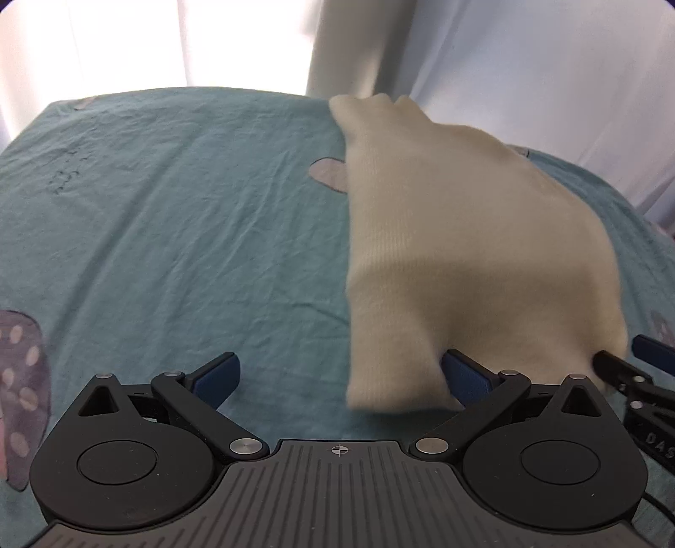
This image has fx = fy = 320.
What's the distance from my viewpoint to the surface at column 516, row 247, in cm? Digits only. 15.9
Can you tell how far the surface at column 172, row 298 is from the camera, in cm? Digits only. 17.1
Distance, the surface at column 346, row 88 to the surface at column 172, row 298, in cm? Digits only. 33.6
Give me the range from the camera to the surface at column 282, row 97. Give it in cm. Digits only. 30.4
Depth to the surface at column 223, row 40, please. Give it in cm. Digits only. 29.7
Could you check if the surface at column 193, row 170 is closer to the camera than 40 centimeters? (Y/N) Y
